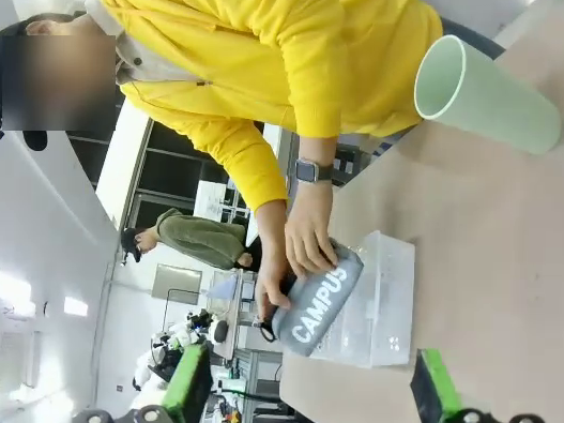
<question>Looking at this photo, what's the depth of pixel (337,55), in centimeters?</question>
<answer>53</answer>
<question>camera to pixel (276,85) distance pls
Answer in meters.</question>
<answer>0.64</answer>
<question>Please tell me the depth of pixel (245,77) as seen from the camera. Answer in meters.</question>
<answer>0.63</answer>
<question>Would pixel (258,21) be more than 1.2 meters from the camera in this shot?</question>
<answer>no</answer>
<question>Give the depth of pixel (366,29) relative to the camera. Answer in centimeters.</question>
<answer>58</answer>
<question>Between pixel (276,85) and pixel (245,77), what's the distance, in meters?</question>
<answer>0.05</answer>
